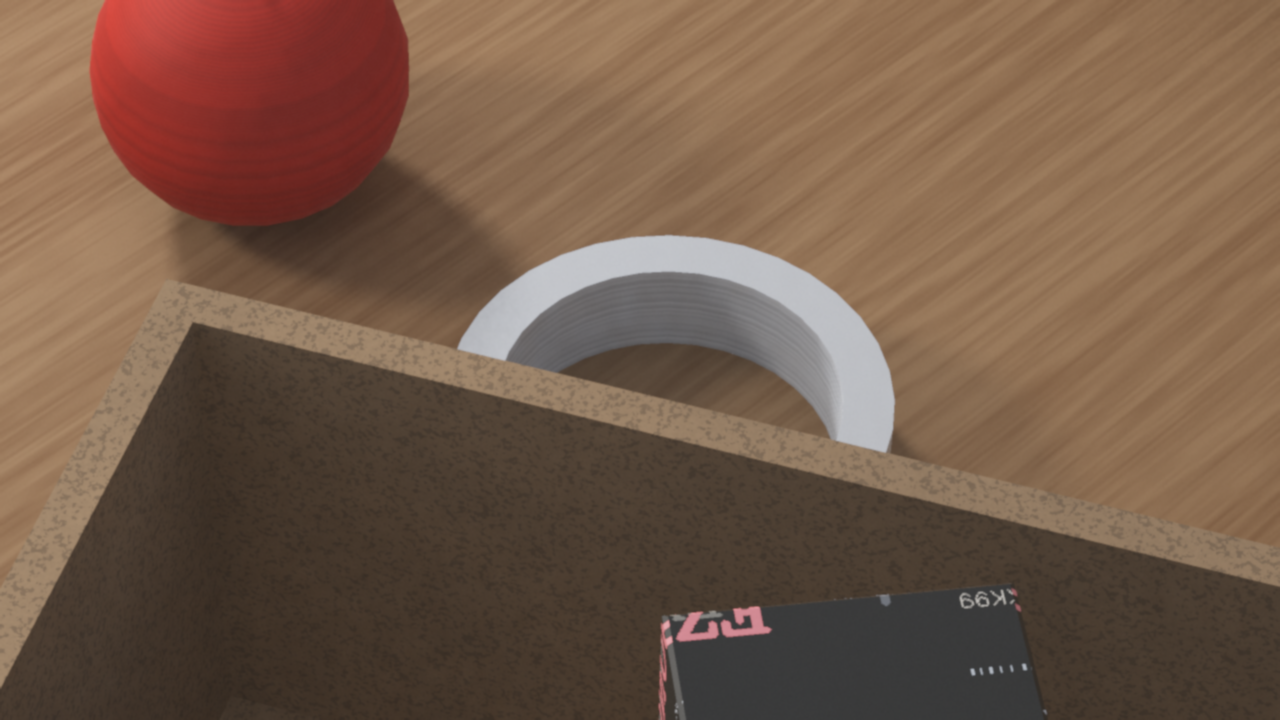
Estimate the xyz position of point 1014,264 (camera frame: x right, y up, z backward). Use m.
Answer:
(0.088, 0.022, -0.925)

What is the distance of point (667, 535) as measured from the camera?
0.750 m

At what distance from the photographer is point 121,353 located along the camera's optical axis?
90.2cm

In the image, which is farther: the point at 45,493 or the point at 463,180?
the point at 463,180

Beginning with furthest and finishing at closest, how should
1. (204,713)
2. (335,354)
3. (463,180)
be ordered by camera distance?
(463,180) → (204,713) → (335,354)

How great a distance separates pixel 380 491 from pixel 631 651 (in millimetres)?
60

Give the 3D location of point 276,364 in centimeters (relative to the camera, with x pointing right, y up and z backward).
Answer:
(-6.9, -0.1, -74.8)

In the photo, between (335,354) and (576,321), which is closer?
(335,354)

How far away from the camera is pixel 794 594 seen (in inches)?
29.58

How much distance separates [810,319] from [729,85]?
0.104 metres

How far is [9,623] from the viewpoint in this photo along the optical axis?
69.8 centimetres

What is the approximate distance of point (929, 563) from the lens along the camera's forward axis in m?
0.733

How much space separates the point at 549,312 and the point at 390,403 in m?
0.140

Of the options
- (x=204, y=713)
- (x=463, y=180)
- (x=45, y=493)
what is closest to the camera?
(x=204, y=713)

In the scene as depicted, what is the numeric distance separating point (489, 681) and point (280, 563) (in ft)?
0.161

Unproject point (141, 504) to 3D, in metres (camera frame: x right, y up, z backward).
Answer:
(-0.094, -0.027, -0.742)

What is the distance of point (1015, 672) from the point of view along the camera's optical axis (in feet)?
1.942

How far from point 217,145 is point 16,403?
74 mm

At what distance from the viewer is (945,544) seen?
72.7 centimetres

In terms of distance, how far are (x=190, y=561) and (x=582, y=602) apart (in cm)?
7.9

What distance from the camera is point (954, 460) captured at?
88.5cm

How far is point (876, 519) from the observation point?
0.728 meters
